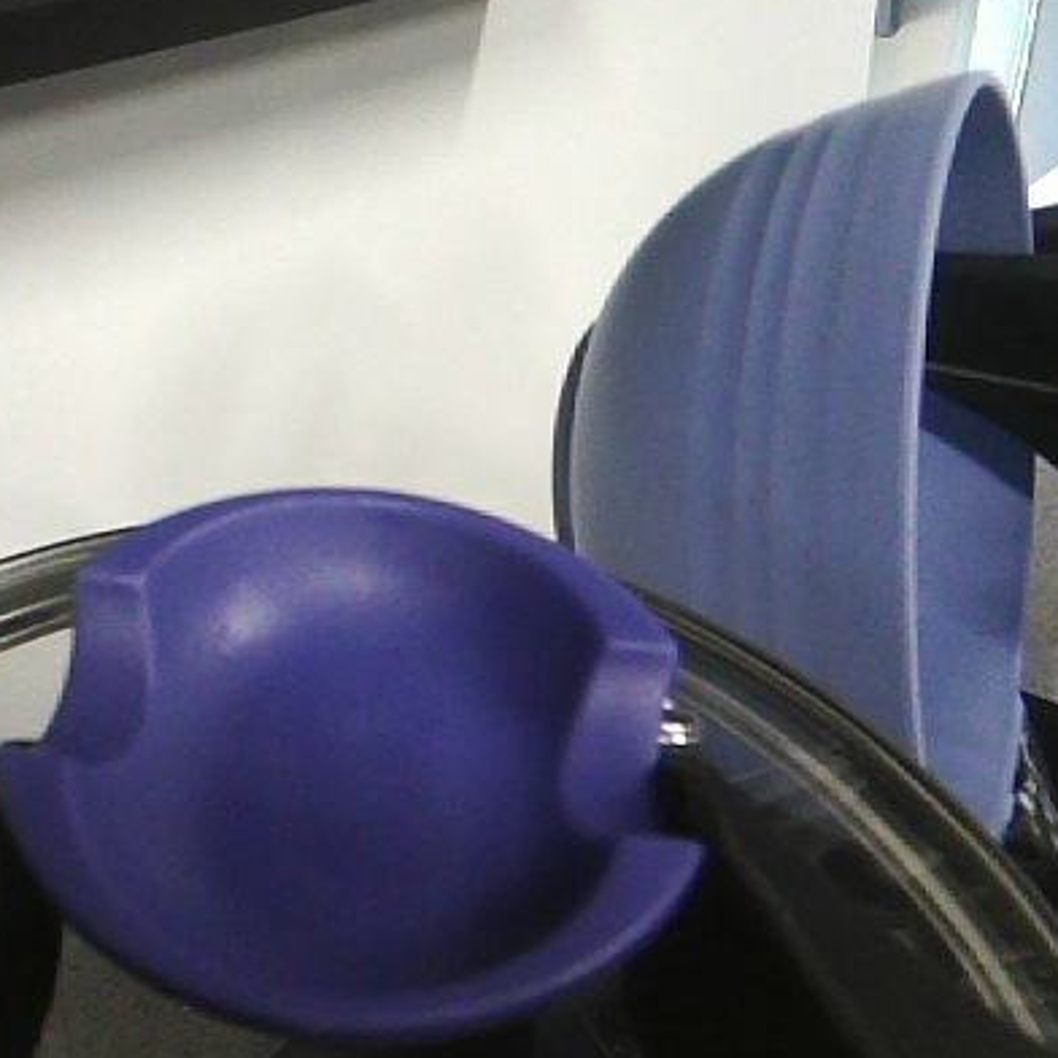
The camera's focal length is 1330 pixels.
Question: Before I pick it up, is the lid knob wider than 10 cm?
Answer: nope

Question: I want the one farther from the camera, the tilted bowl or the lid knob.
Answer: the tilted bowl

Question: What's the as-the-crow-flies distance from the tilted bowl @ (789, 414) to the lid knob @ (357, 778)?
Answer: 13 cm

